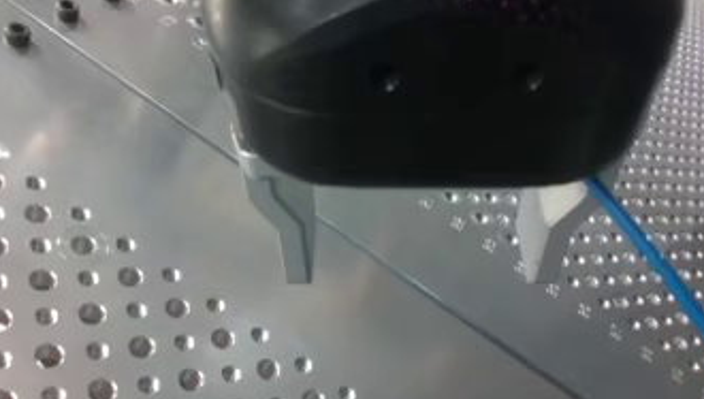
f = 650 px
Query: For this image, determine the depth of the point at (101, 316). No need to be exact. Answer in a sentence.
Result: Seen from the camera, the point at (101, 316) lies at a depth of 0.22 m.
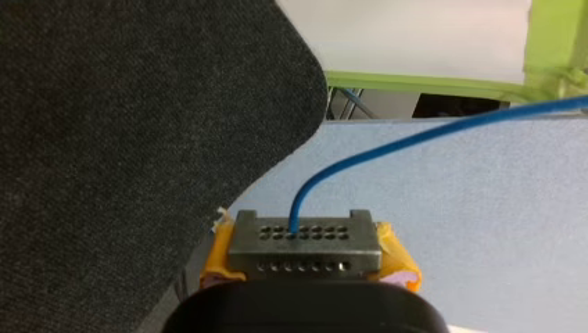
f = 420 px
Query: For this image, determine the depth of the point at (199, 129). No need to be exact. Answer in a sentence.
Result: Seen from the camera, the point at (199, 129) lies at a depth of 0.43 m.
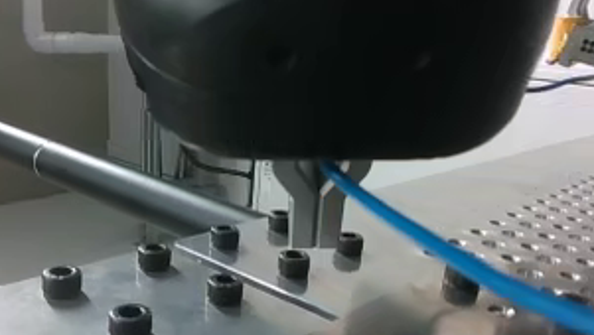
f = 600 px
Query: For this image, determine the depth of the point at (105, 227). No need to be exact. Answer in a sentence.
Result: Seen from the camera, the point at (105, 227) lies at a depth of 2.19 m.
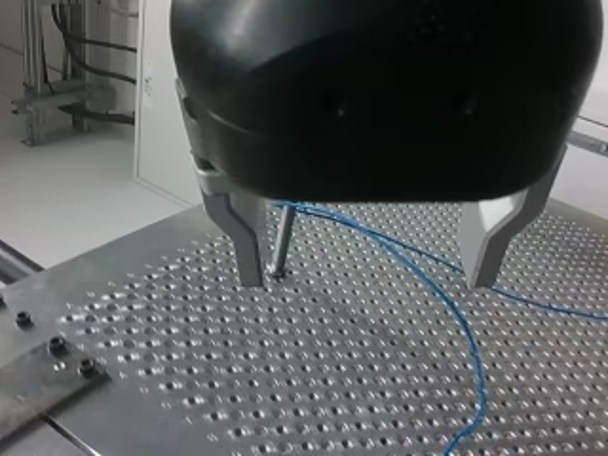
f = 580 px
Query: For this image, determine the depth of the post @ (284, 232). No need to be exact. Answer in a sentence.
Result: Seen from the camera, the post @ (284, 232) lies at a depth of 0.52 m.
